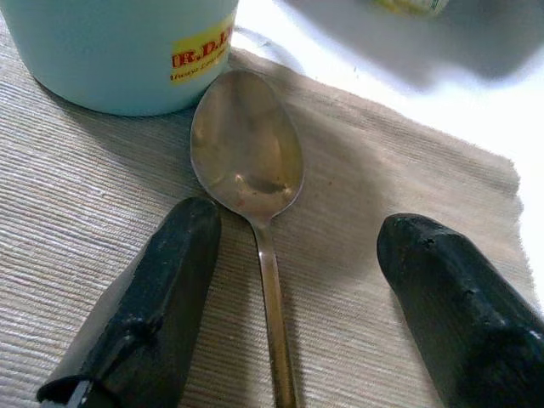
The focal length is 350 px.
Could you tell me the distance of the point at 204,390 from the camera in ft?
0.26

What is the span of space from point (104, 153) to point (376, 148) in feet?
0.33

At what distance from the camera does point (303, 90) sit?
147 millimetres

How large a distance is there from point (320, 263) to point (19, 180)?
8.9cm

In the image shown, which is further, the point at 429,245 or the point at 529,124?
the point at 529,124

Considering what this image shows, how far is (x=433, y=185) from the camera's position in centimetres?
13.6

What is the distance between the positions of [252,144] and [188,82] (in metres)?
0.03

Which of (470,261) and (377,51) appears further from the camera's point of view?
(377,51)

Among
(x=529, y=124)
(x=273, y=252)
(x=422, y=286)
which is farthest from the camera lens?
(x=529, y=124)

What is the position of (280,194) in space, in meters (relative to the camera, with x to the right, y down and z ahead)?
(0.002, -0.002, 0.111)

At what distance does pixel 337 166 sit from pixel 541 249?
0.09 metres

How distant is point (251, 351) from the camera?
0.287ft

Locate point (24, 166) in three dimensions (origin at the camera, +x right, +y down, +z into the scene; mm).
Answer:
(-72, -10, 98)

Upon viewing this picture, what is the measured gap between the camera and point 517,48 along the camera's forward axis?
0.691 ft

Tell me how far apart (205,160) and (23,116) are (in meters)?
0.06

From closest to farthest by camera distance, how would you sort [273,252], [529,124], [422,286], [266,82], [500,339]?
[500,339]
[422,286]
[273,252]
[266,82]
[529,124]

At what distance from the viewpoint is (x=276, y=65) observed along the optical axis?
0.497 feet

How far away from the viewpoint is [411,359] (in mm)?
95

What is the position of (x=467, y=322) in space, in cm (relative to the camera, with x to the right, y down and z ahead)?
(3.6, 2.2, 6.2)

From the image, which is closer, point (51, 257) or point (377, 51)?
point (51, 257)

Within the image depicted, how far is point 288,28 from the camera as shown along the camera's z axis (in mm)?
176

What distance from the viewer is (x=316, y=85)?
0.501 feet

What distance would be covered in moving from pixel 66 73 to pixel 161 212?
0.158 feet
